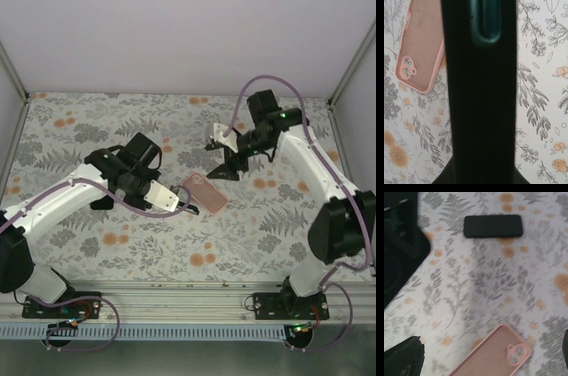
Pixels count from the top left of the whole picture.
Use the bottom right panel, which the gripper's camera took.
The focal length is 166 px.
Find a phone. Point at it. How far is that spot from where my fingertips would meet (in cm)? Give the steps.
Where the fingertips would meet: pixel (496, 344), depth ~ 9.5 cm
Phone: pixel (492, 226), depth ~ 40.9 cm
Forward = object depth - fingertip depth = 40.9 - 9.5 = 31.4 cm
Right of the fingertips ~ -0.2 cm
Down from the fingertips ~ -18.2 cm
Total distance = sqrt(forward**2 + right**2 + down**2) = sqrt(31.4**2 + (-0.2)**2 + (-18.2)**2) = 36.3 cm
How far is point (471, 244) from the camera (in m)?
0.40
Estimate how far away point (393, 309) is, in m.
0.33
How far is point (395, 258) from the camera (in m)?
0.18
